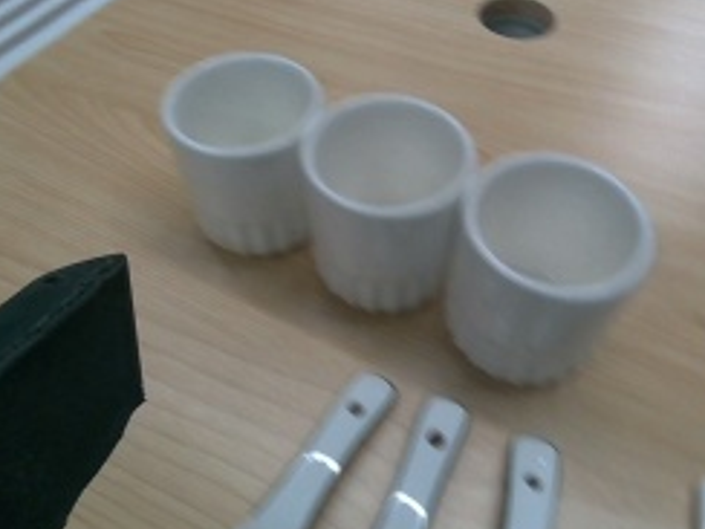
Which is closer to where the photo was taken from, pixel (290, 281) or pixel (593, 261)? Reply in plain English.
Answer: Pixel (593, 261) is nearer.
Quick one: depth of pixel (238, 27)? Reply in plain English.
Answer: Around 38.8 centimeters.
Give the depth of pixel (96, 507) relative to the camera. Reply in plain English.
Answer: It's roughly 22.3 centimeters from the lens.
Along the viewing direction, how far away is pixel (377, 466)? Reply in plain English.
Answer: Looks like 23.0 centimeters.
